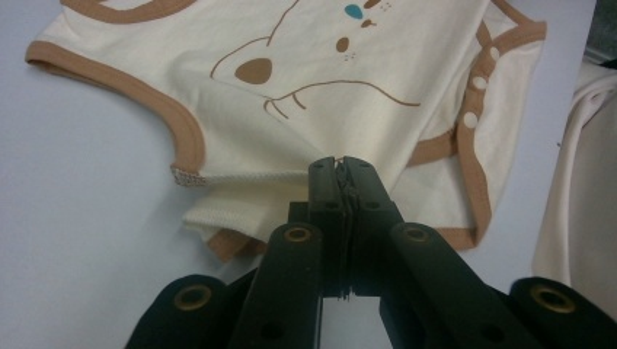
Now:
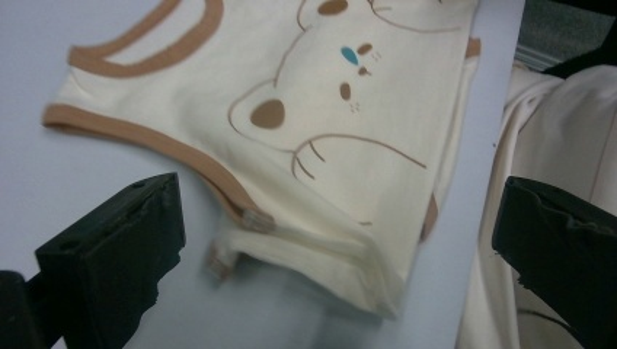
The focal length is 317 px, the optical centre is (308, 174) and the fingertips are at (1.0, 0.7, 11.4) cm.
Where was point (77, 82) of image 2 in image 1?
[67, 22]
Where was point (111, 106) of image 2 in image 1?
[96, 50]
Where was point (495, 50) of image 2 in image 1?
[564, 36]
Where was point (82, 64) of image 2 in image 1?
[74, 4]
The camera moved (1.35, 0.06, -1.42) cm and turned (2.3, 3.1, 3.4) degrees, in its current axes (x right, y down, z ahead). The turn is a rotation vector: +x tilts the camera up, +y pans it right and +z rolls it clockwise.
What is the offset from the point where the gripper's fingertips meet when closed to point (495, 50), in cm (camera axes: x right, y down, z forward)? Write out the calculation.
In image 1: (564, 36)
Lens distortion: small
With the camera's turn undone = (564, 36) rotated by (-2.3, -3.1, -3.4) degrees = (525, 42)
Disparity in x = 525 - 495 = 30 px
Pixels from centre = 525 - 308 = 217 px
Depth = (focal length * move right - pixels from centre * move ahead) / disparity = (317 * 1.35 - 217 * (-1.42)) / 30 = (427.95 - (-308.14)) / 30 = 736.09 / 30 = 24.5 cm
Right of the camera ≈ 14.6 cm
Down from the camera ≈ -9.8 cm
From the fingertips = (right, down, depth) - fingertips = (14.6, -9.8, 24.5) - (1.0, 0.7, 11.4) = (13.6, -10.5, 13.1) cm
Would closing now pinch that exact spot? no
